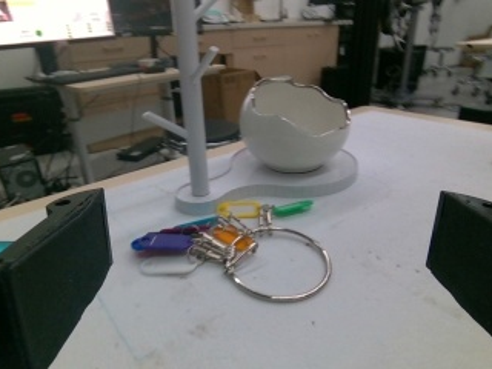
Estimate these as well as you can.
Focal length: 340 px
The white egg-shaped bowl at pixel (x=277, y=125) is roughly 12.5 centimetres across.
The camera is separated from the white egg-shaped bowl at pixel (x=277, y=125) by 36.8 centimetres.
